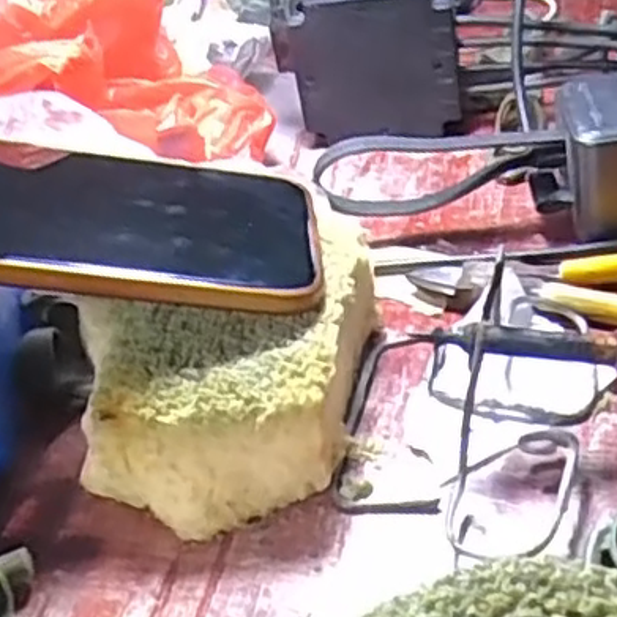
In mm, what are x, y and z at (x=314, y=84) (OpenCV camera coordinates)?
(3, -110, 446)

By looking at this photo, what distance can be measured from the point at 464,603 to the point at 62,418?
181mm

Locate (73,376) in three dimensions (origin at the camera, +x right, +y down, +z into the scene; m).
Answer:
(-0.083, 0.024, 0.329)

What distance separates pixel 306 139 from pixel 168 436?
249 millimetres

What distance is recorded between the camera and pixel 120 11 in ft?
1.35

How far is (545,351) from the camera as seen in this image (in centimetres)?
26.1

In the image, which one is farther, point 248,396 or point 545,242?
point 545,242

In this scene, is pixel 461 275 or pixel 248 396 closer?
pixel 248 396

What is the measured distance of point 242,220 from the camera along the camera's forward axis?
11.60 inches

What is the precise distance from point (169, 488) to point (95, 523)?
3.3cm

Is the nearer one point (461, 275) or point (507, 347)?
point (507, 347)

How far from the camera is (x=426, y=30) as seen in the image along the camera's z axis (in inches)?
16.25

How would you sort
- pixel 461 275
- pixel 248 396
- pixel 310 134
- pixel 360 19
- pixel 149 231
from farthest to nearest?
pixel 310 134 → pixel 360 19 → pixel 461 275 → pixel 149 231 → pixel 248 396

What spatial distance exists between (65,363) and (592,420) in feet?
0.59

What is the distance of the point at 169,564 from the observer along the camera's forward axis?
269mm

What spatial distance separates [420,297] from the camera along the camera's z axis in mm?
343

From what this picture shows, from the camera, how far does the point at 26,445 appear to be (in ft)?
1.05

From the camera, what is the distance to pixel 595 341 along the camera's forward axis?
0.26m

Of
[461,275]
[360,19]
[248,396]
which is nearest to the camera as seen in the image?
[248,396]

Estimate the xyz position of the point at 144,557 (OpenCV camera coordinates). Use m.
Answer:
(-0.047, 0.072, 0.273)

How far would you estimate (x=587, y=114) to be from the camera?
33.5cm

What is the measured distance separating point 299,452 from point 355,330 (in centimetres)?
6.2
